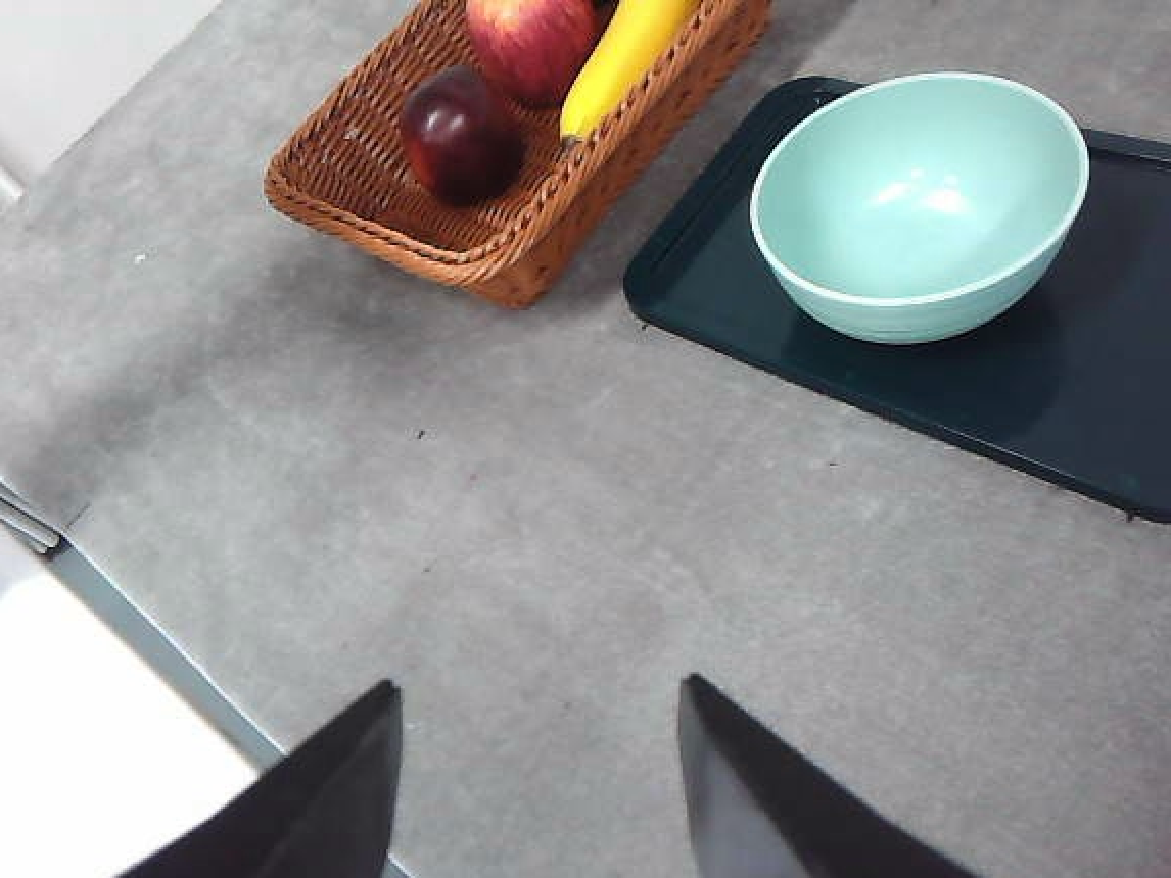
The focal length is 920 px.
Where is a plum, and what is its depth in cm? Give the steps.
Pixel: (460, 127)
Edge pixels: (408, 164), (509, 114)
Span in pixels = √((509 − 408)² + (164 − 114)²) = 113 px
Real span ≈ 6.0 cm
Depth = focal length × real span ÷ span in pixels = 920 × 6.0 ÷ 113 = 48.8 cm
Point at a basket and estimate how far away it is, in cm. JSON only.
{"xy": [379, 205], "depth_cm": 54.4}
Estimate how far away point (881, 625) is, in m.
0.333
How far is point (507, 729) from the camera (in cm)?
36.2
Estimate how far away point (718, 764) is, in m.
0.099
